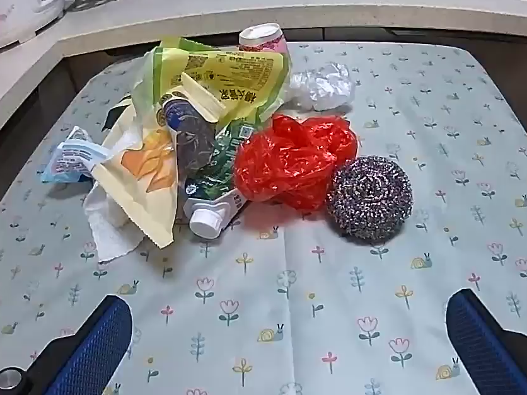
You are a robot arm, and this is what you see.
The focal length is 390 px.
How wide is the red bag where the fingers would close on it? (Unit: millimetres) No need to be exact. Just the number. 80
